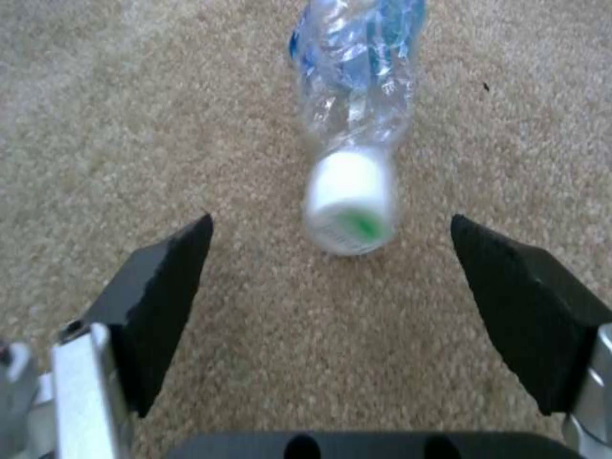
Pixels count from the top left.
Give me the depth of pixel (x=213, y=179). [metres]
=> 0.143 m.
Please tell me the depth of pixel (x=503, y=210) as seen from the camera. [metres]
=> 0.141 m.
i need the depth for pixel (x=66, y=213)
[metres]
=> 0.132 m.
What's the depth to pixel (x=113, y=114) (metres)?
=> 0.159 m.
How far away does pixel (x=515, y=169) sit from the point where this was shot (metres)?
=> 0.152 m.
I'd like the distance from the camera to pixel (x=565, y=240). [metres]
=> 0.136 m.
